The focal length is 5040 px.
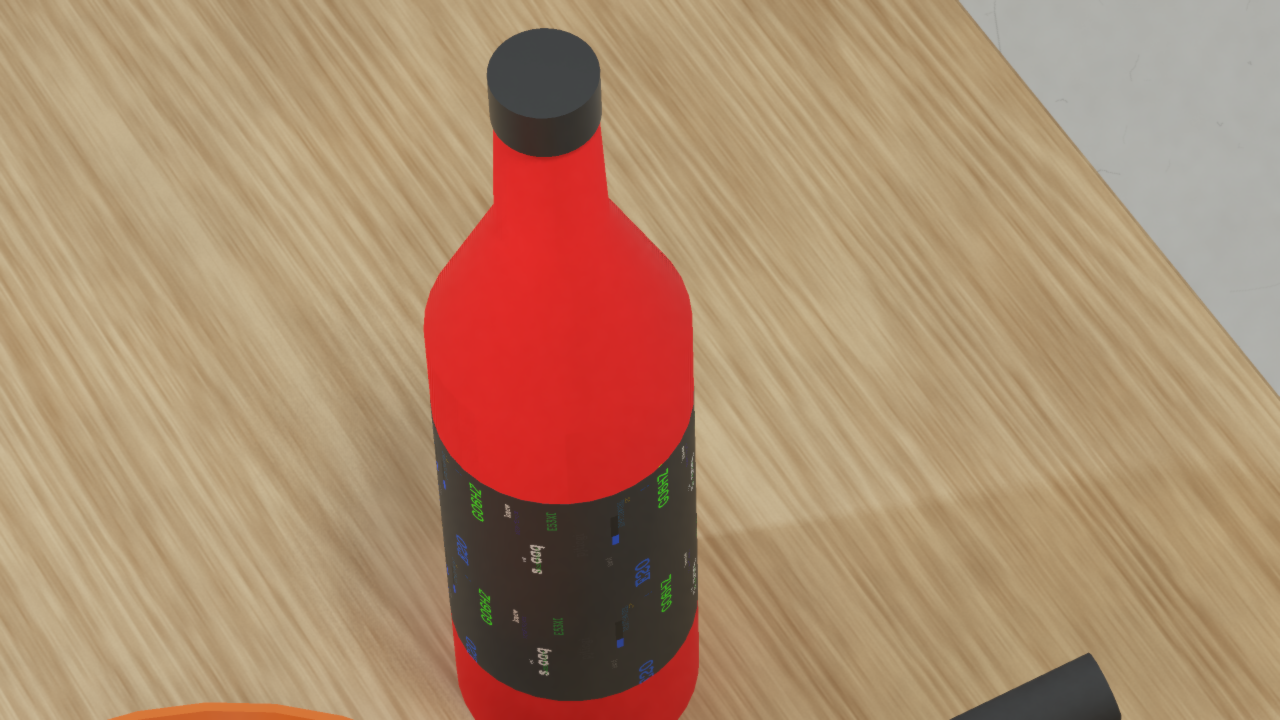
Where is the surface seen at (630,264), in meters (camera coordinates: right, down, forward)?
(-0.003, -0.026, 1.387)

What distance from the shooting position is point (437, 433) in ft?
4.741

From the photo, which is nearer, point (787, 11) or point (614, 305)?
point (614, 305)

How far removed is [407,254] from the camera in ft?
5.461

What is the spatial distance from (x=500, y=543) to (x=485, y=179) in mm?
252

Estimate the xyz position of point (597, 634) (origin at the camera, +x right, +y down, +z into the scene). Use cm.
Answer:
(-1.3, 8.1, 149.0)

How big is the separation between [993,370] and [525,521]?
0.247 m

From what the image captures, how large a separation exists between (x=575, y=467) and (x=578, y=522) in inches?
1.13

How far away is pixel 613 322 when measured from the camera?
138.7 centimetres

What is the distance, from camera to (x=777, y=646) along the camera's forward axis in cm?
157.7

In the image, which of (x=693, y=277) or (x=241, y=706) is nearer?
(x=241, y=706)

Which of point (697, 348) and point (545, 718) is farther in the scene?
point (697, 348)

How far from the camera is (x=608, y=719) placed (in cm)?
153.3

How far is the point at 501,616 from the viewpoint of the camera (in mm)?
1491

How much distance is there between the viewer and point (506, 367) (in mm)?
1392

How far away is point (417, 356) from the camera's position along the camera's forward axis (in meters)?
1.641

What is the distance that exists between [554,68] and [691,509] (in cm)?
20.1
